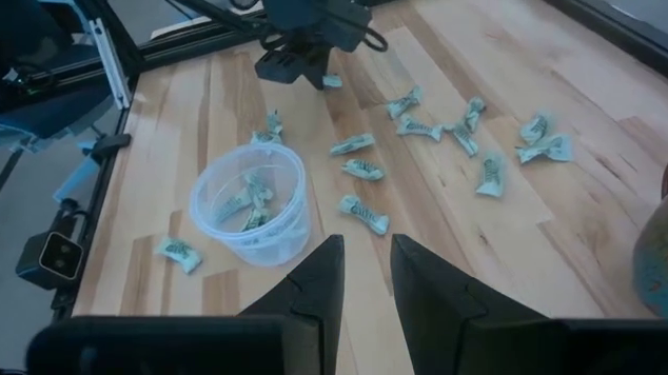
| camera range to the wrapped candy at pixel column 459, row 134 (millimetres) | 401 |
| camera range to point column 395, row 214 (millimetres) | 359 |
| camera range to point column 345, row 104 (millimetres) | 486 |
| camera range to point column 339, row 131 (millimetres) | 455 |
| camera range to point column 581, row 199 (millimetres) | 332 |
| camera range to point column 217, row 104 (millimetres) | 545 |
